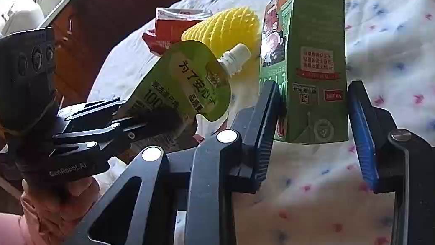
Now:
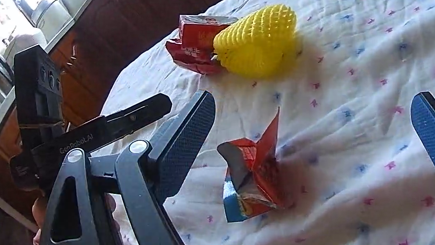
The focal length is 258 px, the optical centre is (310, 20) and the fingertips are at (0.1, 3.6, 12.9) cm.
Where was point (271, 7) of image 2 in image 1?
[236, 10]
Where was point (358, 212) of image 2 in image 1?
[274, 223]
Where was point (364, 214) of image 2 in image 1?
[281, 225]
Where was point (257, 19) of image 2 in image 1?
[219, 23]
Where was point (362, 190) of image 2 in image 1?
[281, 203]
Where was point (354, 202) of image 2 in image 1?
[272, 213]
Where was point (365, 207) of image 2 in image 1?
[280, 220]
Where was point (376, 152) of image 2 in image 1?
[301, 170]
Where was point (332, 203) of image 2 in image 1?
[256, 209]
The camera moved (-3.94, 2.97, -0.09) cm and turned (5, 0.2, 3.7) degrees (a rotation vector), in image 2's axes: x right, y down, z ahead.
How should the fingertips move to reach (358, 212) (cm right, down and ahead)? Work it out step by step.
In image 1: (274, 223)
Lens distortion: too large to triangulate
Estimated depth ~ 11.1 cm
Right of the camera ~ 2.6 cm
Down from the camera ~ 10.6 cm
From the fingertips = (right, down, depth) - fingertips = (2.6, 10.6, 11.1) - (0.1, 3.6, 12.9) = (2.5, 7.0, -1.8) cm
Between the fingers? no
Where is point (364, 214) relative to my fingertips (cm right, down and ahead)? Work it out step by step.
In image 1: (281, 225)
Lens distortion: too large to triangulate
Estimated depth ~ 10.9 cm
Right of the camera ~ 3.0 cm
Down from the camera ~ 10.6 cm
From the fingertips = (right, down, depth) - fingertips = (3.0, 10.6, 10.9) - (0.1, 3.6, 12.9) = (2.9, 7.0, -2.0) cm
Between the fingers? no
